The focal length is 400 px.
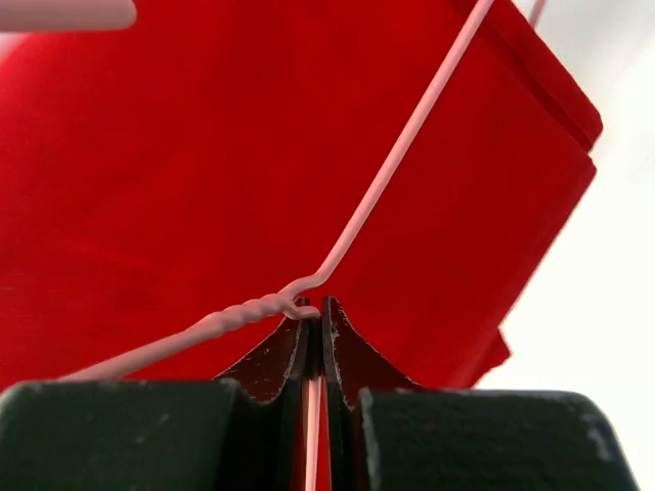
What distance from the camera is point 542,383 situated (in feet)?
1.328

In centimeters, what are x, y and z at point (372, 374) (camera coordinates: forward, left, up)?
(7.9, -0.9, -2.5)

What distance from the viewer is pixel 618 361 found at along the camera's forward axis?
0.353 meters

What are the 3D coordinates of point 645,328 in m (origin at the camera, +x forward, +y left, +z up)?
(0.340, -0.273, -0.069)

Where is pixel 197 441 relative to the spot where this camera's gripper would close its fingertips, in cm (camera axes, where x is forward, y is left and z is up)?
(-11.8, 0.6, 0.5)

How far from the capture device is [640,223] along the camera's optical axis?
357 millimetres

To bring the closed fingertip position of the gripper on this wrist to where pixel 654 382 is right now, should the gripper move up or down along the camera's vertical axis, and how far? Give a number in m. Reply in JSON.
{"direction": "down", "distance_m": 0.091}

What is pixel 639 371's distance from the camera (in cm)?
33.9

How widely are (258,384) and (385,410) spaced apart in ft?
0.148

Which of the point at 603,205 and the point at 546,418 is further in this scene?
the point at 603,205

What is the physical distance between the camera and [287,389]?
7.0cm

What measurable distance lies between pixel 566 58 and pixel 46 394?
55.2 cm

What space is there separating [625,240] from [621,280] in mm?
37

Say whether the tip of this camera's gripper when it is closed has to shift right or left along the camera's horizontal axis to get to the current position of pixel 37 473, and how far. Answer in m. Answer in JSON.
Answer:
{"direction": "left", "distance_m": 0.018}

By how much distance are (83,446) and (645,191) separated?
0.453 meters

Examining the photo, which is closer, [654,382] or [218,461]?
[218,461]

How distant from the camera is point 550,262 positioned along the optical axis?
0.421 m

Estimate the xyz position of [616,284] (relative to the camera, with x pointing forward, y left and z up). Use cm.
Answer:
(36.4, -26.6, -3.3)

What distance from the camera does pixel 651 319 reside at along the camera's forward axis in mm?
338

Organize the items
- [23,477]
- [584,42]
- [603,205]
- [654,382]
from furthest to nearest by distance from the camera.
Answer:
[584,42]
[603,205]
[654,382]
[23,477]

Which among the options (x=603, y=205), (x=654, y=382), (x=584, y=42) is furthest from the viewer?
(x=584, y=42)

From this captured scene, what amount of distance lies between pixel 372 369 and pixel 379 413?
2.00 inches

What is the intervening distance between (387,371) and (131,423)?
58 millimetres

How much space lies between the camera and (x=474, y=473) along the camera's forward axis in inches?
1.18

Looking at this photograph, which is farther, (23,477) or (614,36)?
(614,36)

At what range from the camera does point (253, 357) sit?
9.0 cm

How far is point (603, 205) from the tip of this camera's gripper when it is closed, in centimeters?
36.7
